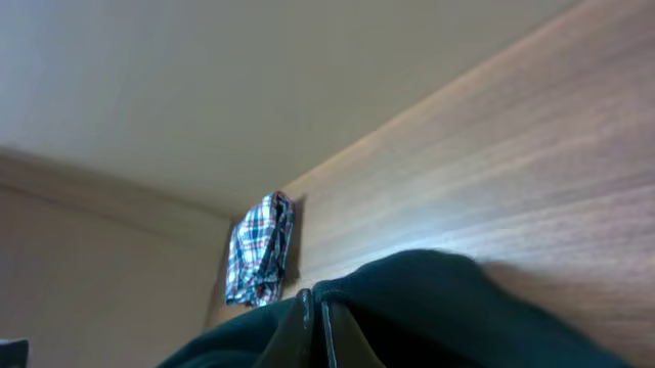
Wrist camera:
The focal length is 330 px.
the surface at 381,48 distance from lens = 44.9 cm
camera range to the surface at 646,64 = 29.1 cm
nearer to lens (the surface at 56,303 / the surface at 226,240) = The surface at 56,303
